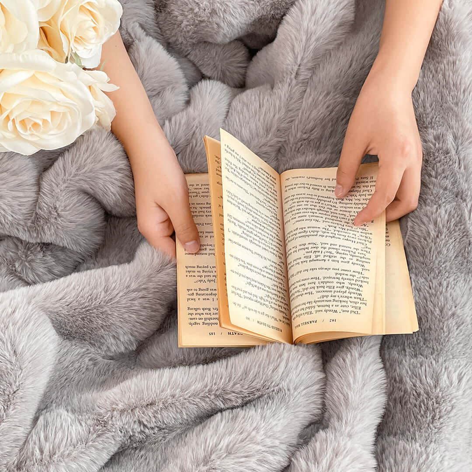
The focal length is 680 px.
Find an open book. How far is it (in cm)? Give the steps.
Location: (286, 256)
Endpoints: (177, 243), (411, 292)
Apparent size = √((411 − 177)² + (292 − 243)²) = 239 px
Real size ≈ 23.0 cm
Depth = focal length × real size / apparent size = 680 × 23.0 / 239 = 65.4 cm
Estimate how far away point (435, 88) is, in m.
0.706
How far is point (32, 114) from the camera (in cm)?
58.5
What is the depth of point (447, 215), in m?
0.667
